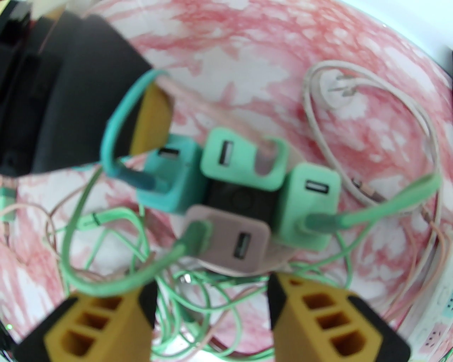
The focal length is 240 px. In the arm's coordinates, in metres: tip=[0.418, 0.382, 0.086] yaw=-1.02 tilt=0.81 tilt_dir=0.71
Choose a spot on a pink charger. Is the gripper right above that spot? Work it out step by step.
Pink charger: pixel (230, 240)
Going straight down, the gripper lands at: (233, 270)
Error right in the picture ≈ 0.005 m
Error up in the picture ≈ 0.022 m
Picture right, in the arm's axes = (cos(yaw), sin(yaw)) = (cos(-1.02), sin(-1.02)) = (0.523, -0.852)
Picture up, in the arm's axes = (-sin(yaw), cos(yaw)) = (0.852, 0.523)
Move = error right × picture right + error up × picture up = 0.005 × (0.523, -0.852) + 0.022 × (0.852, 0.523) = (0.021, 0.007) m
Goal = tip + move = (0.418, 0.382) + (0.021, 0.007) = (0.439, 0.389) m
Distance to move = √(0.021² + 0.007²) = 0.022 m
Lined up (within 0.02 m)? 0.022 ≥ 0.02, so no
